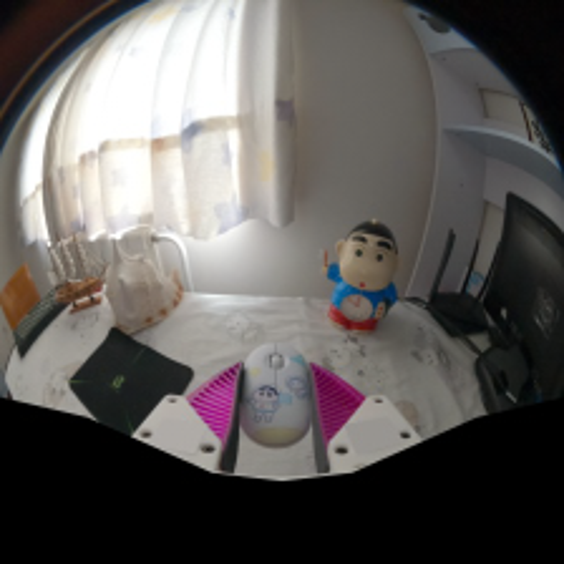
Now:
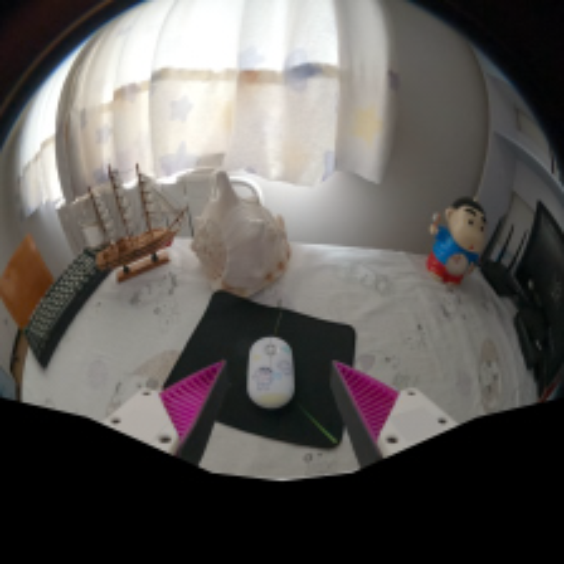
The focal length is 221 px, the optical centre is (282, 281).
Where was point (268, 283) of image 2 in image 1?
[146, 325]
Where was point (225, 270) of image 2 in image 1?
[115, 312]
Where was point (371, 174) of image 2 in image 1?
[273, 219]
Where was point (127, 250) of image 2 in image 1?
[72, 291]
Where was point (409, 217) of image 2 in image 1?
hidden
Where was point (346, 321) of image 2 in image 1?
[190, 363]
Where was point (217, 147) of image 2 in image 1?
[149, 207]
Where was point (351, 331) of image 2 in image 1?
[189, 373]
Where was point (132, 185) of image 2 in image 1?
[94, 237]
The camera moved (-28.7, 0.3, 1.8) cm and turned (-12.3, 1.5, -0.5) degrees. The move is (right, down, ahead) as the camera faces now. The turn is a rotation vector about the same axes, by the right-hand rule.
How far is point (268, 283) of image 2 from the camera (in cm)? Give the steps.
Match in image 1: (146, 325)
Lens distortion: too large to triangulate
Estimated depth ≈ 40.2 cm
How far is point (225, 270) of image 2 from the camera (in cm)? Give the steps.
Match in image 1: (115, 312)
Lens distortion: too large to triangulate
Estimated depth ≈ 35.9 cm
